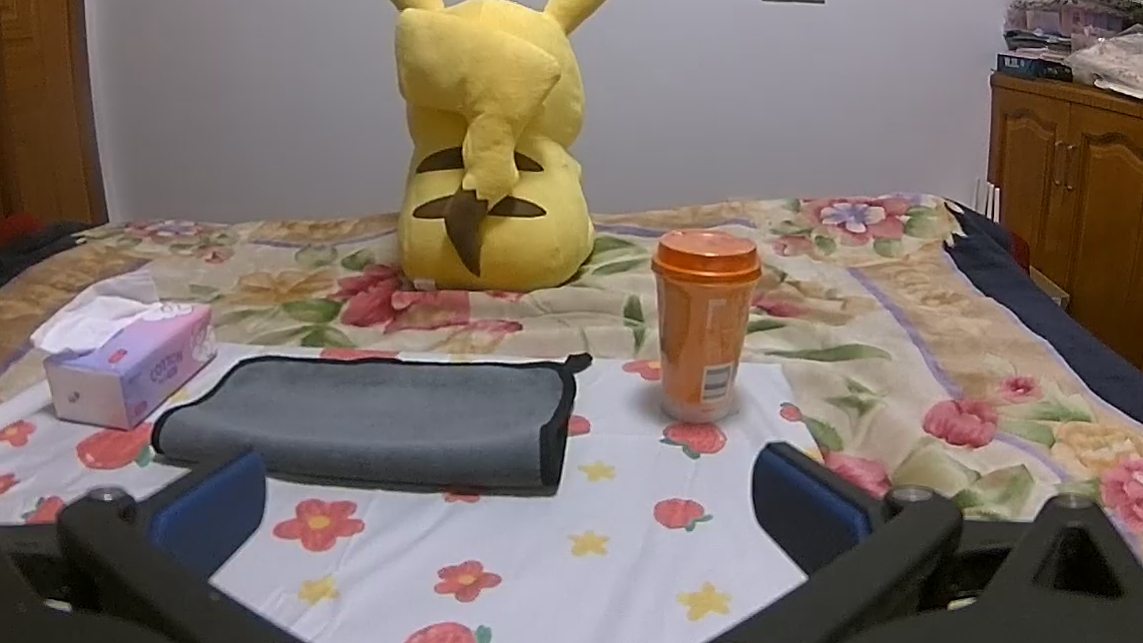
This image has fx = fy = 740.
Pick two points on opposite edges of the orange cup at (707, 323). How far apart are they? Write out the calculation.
Physical size ≈ 14.3 cm
Endpoints: (707, 231), (707, 421)
Size in pixels = 421 − 231 = 190 px
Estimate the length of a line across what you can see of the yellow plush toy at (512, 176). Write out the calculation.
Physical size ≈ 35.2 cm
Endpoints: (504, 0), (518, 290)
Size in pixels = √((518 − 504)² + (290 − 0)²) = 290 px
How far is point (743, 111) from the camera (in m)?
1.770
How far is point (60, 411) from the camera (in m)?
0.542
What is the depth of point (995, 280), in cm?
82.7
